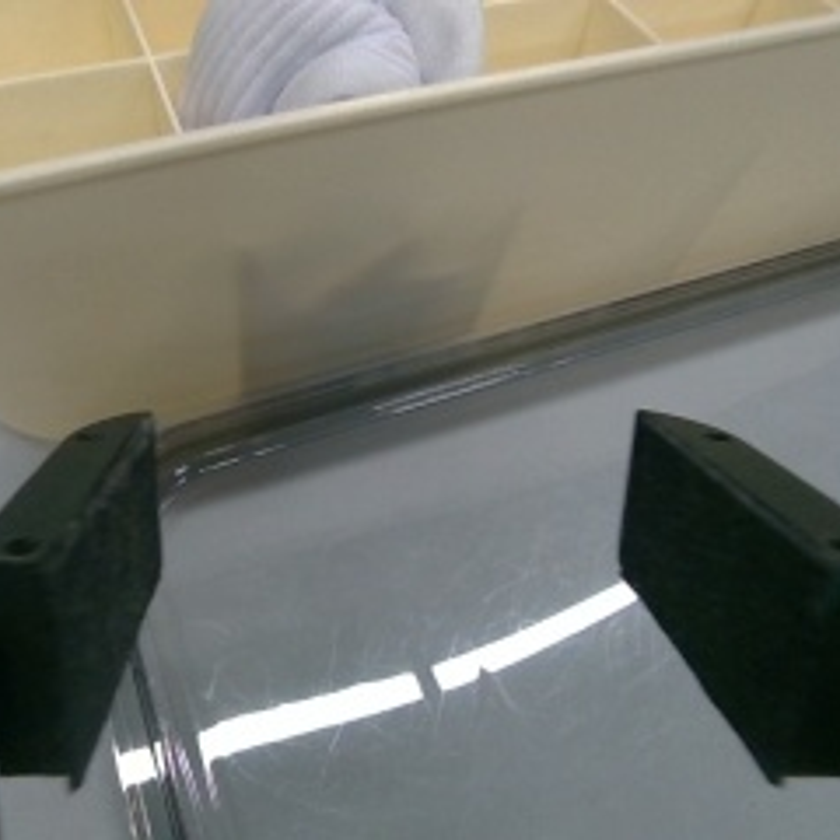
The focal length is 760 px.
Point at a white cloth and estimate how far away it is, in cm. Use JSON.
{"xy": [288, 54], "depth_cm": 14.8}
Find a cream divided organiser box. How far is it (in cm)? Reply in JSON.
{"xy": [145, 264], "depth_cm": 12.3}
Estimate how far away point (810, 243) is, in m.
0.205
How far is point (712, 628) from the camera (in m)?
0.083
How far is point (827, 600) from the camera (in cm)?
6.7
